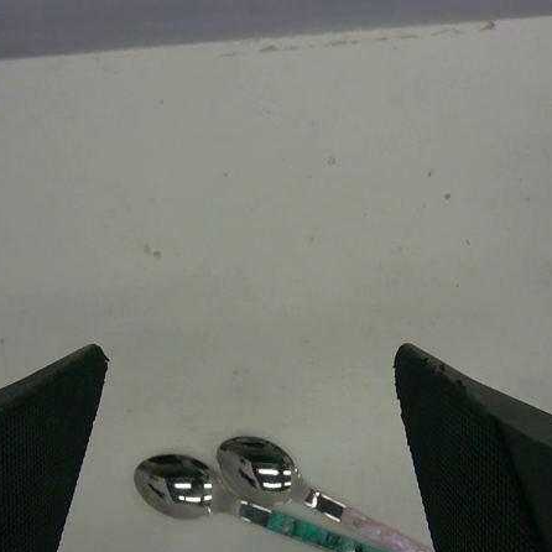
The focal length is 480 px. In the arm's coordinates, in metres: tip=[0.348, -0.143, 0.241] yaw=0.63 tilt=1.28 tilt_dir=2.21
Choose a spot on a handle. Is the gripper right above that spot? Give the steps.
Handle: pixel (280, 522)
Where the gripper would land: (267, 460)
Offset right in the picture: about 0.008 m
Offset up in the picture: about -0.039 m
Picture right, in the arm's axes = (cos(yaw), sin(yaw)) = (cos(0.63), sin(0.63)) = (0.808, 0.589)
Picture up, in the arm's axes = (-sin(yaw), cos(yaw)) = (-0.589, 0.808)
Move = offset right * picture right + offset up * picture up = 0.008 * (0.808, 0.589) + (-0.039) * (-0.589, 0.808) = (0.029, -0.027) m
Goal = tip + move = (0.348, -0.143) + (0.029, -0.027) = (0.377, -0.170) m
Distance to move = sqrt(0.029^2 + (-0.027)^2) = 0.040 m
Lined up (within 0.02 m)? 0.040 >= 0.02, so no
